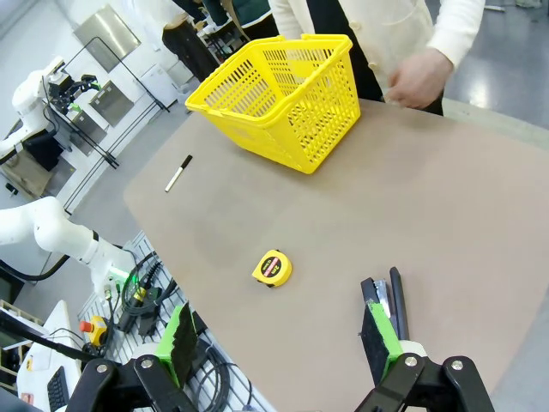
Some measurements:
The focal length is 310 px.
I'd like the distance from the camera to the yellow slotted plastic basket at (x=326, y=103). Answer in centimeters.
54.1 centimeters.

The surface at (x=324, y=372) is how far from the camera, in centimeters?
39.8 centimeters.

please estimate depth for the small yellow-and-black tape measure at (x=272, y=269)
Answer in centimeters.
51.8 centimeters.

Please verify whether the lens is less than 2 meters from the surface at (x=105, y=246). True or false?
True.

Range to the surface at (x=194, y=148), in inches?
37.5 inches.

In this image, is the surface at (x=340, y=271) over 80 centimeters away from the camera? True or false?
False.

